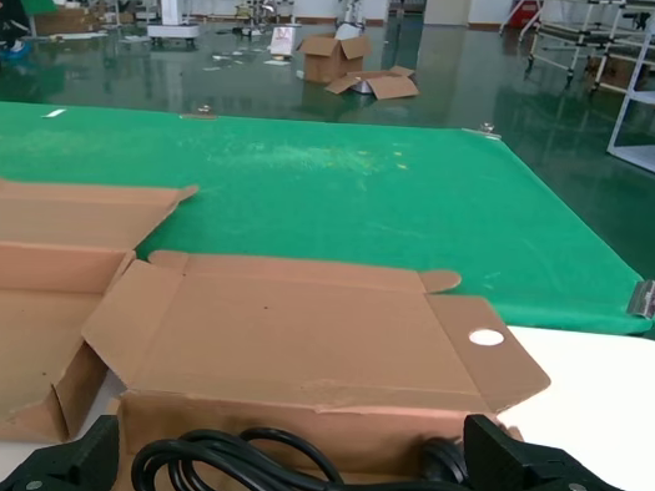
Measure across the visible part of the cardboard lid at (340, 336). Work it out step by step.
Actual size: about 31.4 cm
Edge pixels: (90, 317), (524, 351)
Apparent size = sqrt((524 - 90)^2 + (351 - 317)^2) = 435 px
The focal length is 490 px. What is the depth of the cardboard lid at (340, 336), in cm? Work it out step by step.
Distance = focal length * actual size / apparent size = 490 * 31.4 / 435 = 35.4 cm
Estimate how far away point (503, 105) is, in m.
3.362
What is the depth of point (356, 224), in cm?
58.1
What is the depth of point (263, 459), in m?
0.262
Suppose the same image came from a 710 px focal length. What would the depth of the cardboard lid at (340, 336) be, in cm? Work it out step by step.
Distance = focal length * actual size / apparent size = 710 * 31.4 / 435 = 51.3 cm
